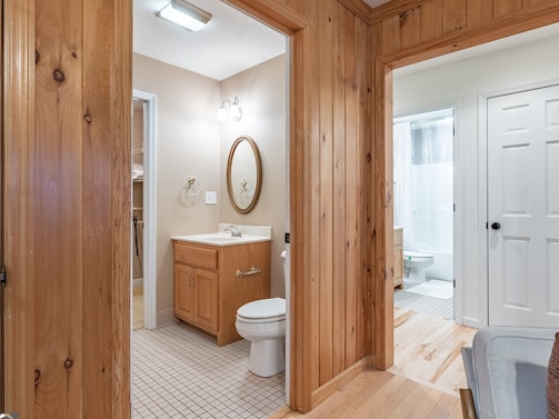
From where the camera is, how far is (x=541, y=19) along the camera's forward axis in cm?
155

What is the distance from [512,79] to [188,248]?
127 inches

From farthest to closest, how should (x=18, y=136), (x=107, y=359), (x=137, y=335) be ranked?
(x=137, y=335)
(x=107, y=359)
(x=18, y=136)

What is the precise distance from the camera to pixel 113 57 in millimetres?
1142

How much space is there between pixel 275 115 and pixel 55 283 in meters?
2.30

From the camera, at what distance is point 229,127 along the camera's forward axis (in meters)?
3.44

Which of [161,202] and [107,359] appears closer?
[107,359]

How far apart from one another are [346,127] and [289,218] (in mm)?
738

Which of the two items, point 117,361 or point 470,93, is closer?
point 117,361

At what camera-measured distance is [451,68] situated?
117 inches

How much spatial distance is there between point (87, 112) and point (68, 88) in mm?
85

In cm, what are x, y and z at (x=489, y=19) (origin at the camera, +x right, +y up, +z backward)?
(117, 106, -168)

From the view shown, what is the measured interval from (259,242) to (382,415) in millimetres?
1597

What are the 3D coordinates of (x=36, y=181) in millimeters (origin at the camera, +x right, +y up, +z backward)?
(-716, 84, -1007)

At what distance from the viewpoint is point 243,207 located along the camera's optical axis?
10.7 feet

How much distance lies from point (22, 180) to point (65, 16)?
1.76ft

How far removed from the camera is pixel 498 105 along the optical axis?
2.70 m

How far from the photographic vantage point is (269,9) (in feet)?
5.26

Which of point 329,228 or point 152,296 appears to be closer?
point 329,228

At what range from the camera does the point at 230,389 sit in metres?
2.10

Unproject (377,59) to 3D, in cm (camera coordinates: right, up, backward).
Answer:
(69, 106, -219)

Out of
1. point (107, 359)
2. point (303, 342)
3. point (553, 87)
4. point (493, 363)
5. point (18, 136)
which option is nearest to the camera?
point (493, 363)

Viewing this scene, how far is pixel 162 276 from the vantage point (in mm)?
3153
